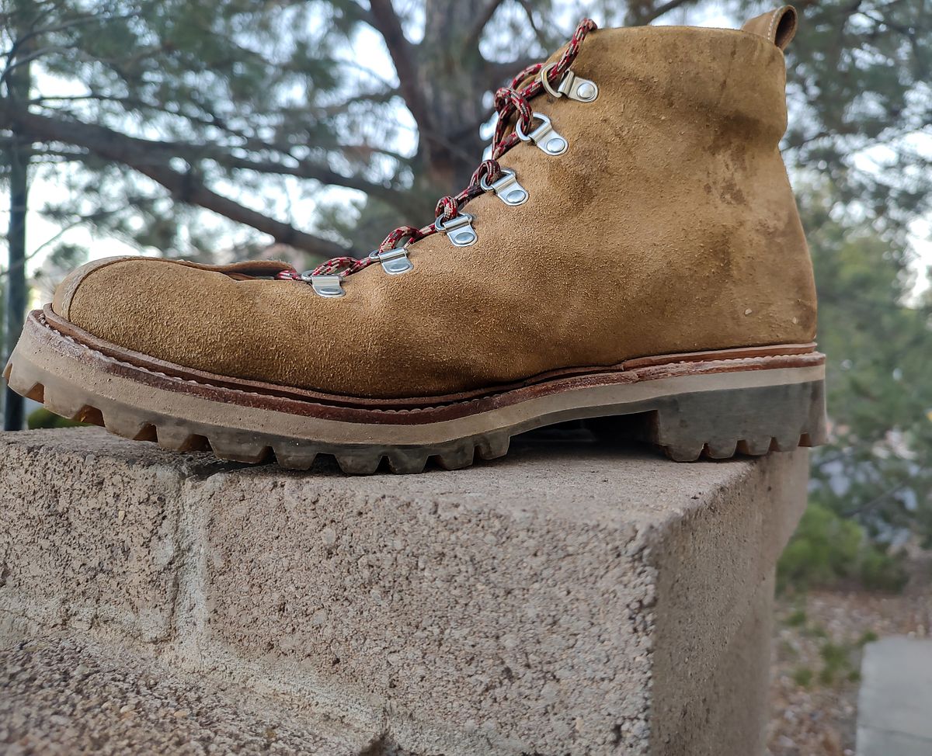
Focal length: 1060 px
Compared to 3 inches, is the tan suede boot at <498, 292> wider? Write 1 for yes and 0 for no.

1

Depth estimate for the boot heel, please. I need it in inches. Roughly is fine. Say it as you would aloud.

Sixteen inches

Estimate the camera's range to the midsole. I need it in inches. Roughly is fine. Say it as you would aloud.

Fifteen inches

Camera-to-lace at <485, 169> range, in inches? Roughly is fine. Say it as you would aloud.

Sixteen inches

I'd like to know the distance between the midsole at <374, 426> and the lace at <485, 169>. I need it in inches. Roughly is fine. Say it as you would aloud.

Five inches

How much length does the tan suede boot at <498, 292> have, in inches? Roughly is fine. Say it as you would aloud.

Eleven inches

